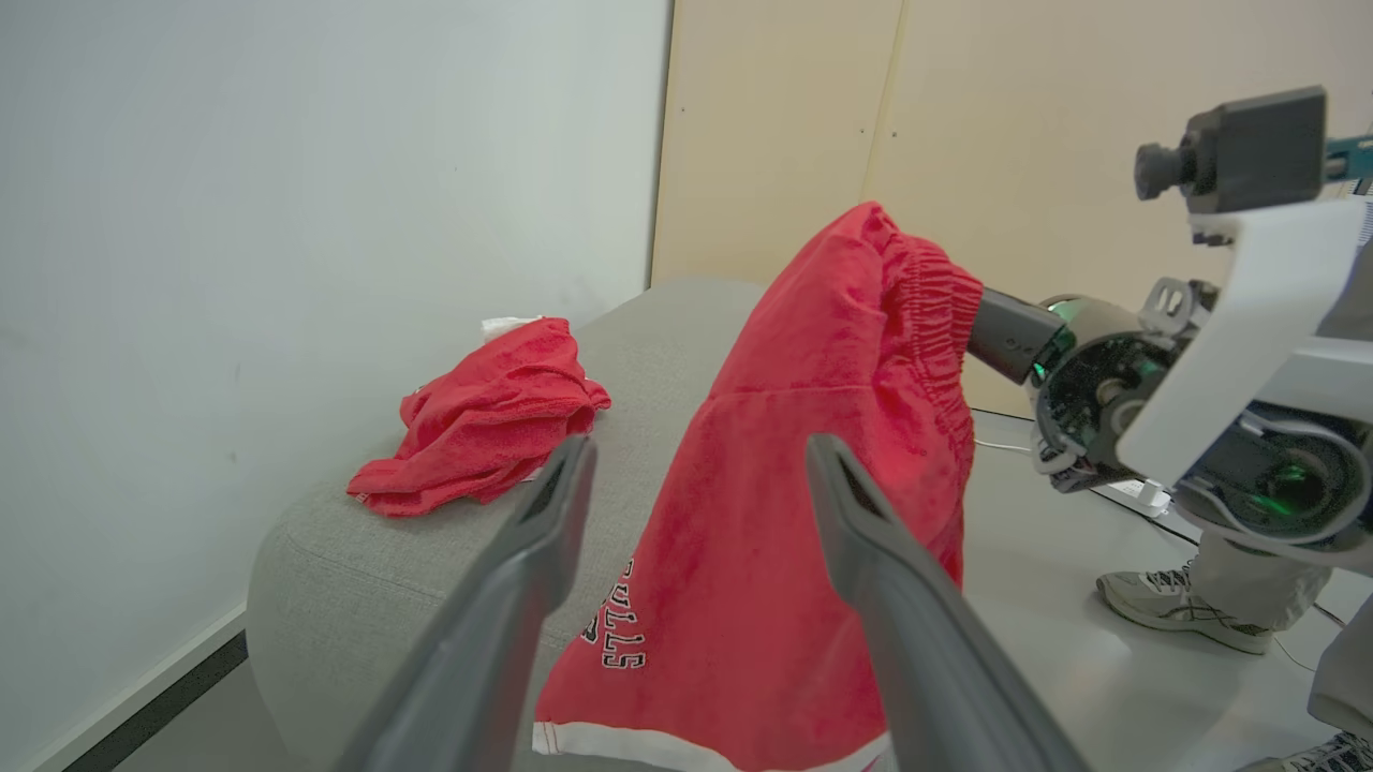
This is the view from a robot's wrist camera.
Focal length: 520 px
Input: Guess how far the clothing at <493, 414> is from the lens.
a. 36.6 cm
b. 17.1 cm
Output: a
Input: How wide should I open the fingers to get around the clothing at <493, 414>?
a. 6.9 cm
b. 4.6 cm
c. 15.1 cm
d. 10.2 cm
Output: d
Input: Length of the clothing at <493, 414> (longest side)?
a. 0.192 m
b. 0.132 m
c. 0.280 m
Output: a
